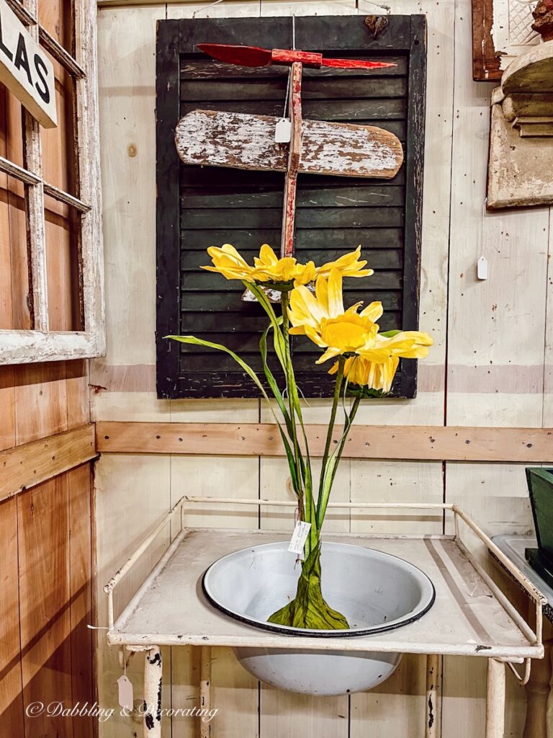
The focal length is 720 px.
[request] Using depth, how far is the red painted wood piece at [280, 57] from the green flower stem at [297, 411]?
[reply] 0.66 m
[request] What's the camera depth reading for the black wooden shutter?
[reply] 1.41 m
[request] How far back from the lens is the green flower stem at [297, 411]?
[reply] 1.10 m
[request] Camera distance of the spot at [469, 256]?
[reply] 1.43 m
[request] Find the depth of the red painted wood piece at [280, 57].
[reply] 1.30 m
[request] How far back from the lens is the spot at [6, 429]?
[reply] 1.19 m
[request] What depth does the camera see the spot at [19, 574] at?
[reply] 1.23 m
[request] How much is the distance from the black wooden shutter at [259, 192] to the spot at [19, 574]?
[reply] 0.82 m
